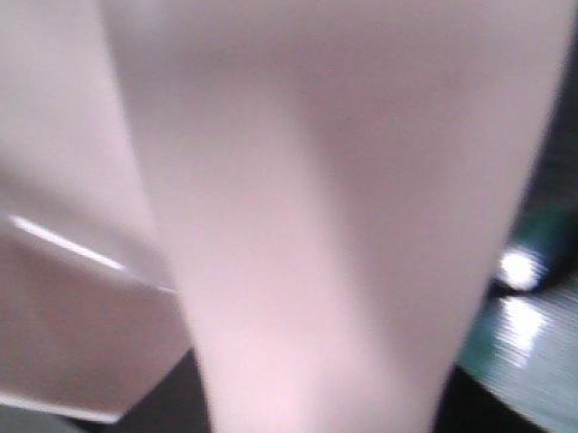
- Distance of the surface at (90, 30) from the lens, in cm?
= 19.3
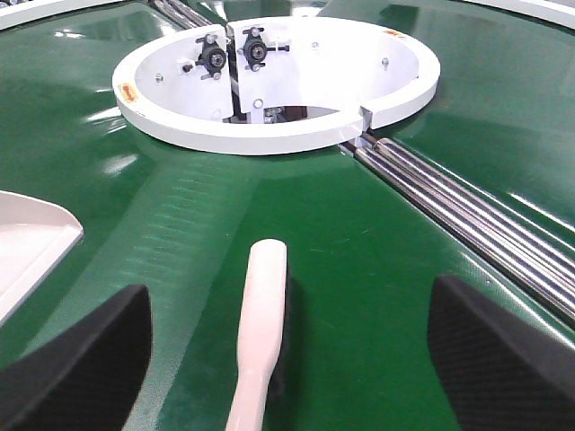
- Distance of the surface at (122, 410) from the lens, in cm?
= 11.0
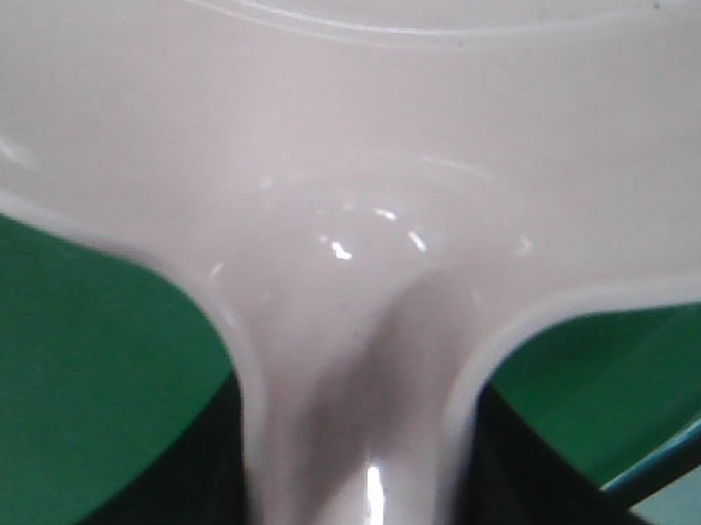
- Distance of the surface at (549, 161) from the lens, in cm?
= 11.6
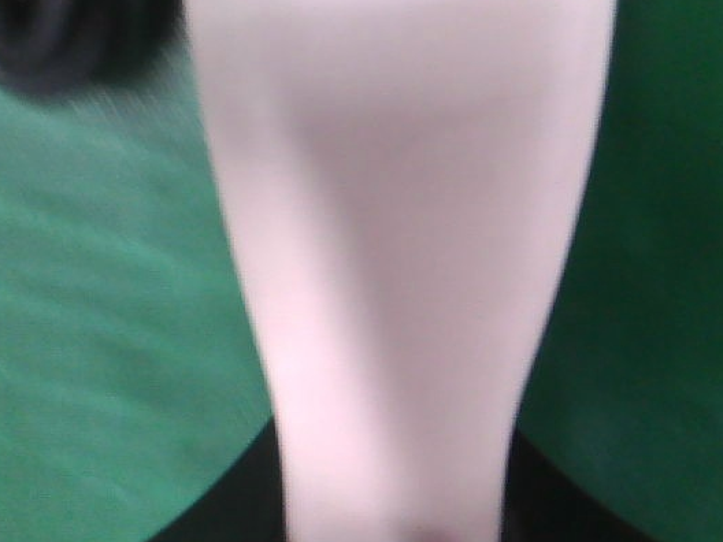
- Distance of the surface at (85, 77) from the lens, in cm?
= 11.9
